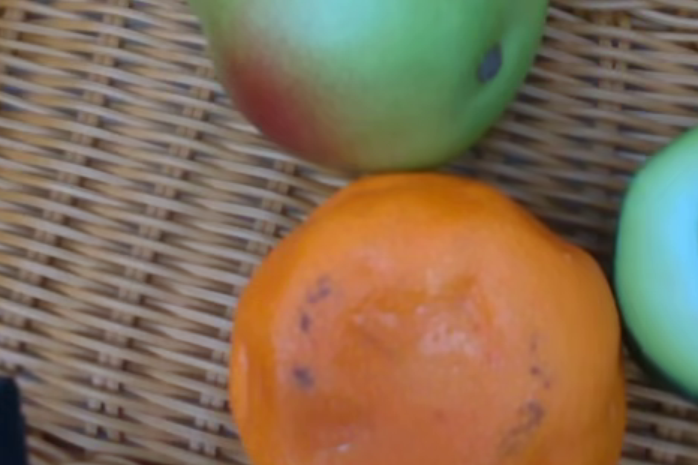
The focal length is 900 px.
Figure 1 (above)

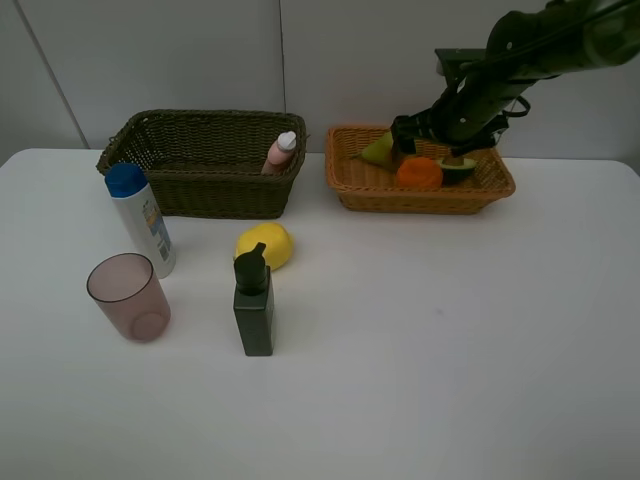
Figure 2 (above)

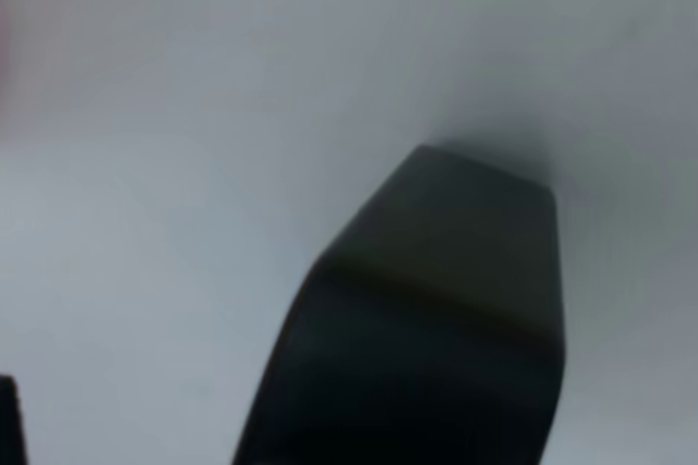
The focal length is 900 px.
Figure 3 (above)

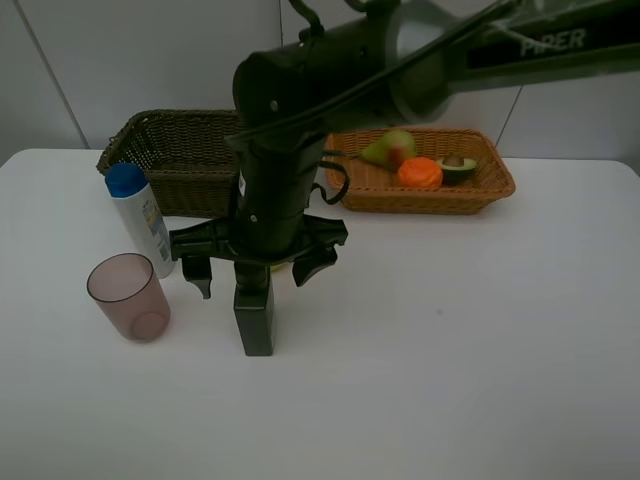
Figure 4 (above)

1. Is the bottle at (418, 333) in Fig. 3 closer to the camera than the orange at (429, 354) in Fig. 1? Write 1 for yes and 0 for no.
1
